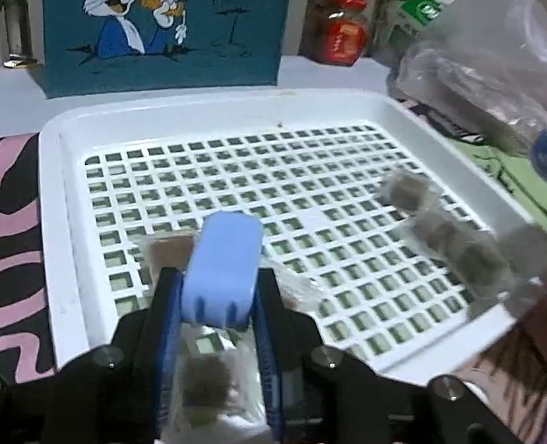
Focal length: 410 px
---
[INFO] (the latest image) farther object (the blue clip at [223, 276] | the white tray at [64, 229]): white tray
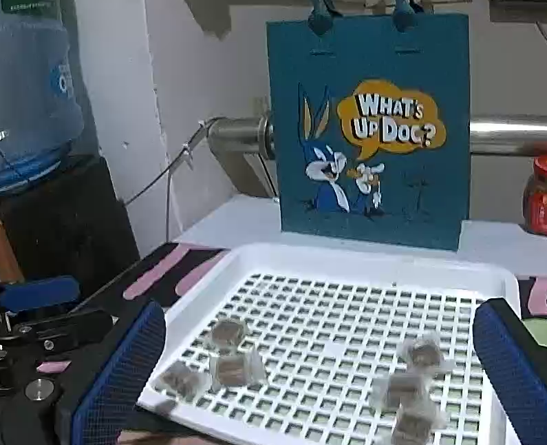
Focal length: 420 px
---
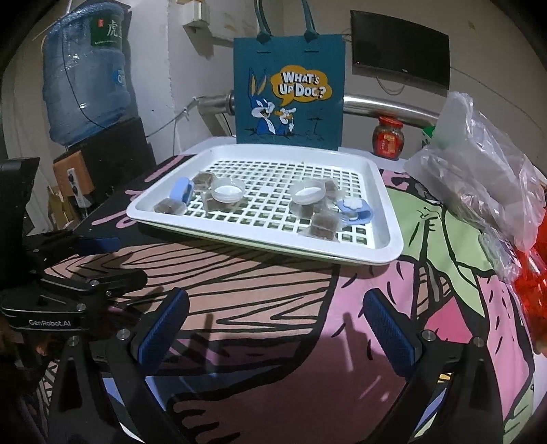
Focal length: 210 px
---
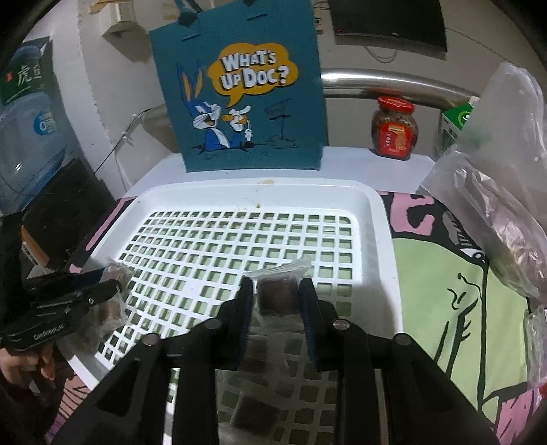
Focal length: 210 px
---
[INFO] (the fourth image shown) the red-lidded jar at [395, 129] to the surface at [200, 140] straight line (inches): 12.9
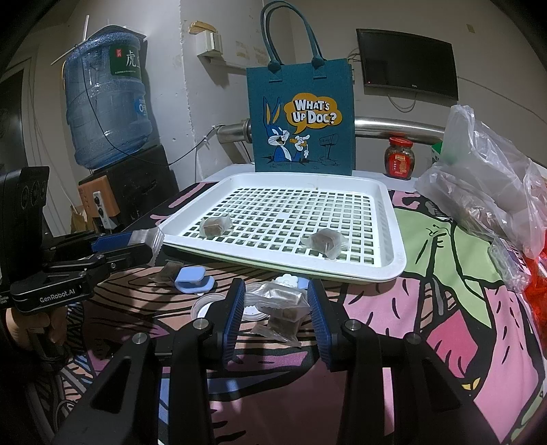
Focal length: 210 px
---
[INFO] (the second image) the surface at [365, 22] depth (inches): 18.5
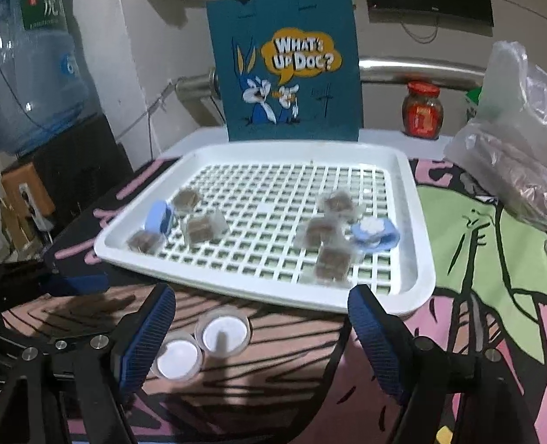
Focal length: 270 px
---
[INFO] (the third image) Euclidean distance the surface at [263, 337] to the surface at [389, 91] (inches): 66.1
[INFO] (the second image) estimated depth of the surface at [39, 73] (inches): 19.0
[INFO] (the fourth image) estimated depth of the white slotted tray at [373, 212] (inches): 6.6
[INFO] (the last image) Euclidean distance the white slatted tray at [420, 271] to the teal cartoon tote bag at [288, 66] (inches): 15.8
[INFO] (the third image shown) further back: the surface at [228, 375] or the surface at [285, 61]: surface at [285, 61]
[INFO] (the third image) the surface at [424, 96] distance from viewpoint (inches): 40.3
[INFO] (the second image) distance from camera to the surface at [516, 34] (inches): 49.7
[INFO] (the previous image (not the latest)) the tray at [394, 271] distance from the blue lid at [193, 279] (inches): 7.5
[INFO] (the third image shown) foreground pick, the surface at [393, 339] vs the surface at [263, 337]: surface at [393, 339]
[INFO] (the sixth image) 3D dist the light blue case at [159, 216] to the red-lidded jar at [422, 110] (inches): 17.9
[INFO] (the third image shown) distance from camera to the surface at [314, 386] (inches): 4.3
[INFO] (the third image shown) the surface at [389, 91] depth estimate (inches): 43.7
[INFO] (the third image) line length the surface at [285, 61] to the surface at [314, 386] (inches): 21.5
